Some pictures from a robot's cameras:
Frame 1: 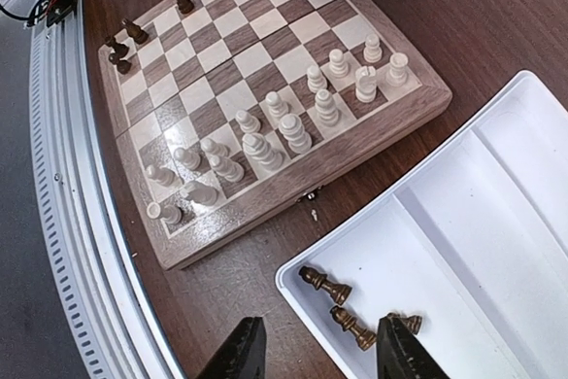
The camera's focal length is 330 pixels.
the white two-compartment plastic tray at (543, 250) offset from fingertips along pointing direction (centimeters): 12
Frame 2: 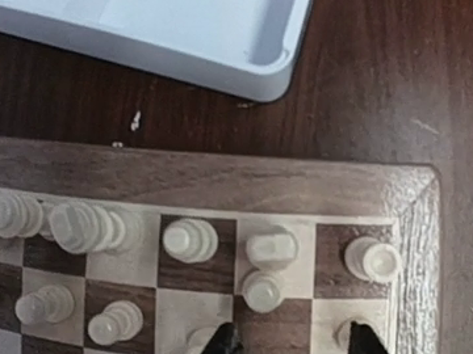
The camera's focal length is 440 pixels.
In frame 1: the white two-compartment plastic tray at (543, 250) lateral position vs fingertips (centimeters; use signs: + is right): +19
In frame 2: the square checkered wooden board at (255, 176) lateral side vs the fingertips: left
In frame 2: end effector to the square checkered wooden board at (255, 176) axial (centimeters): 8
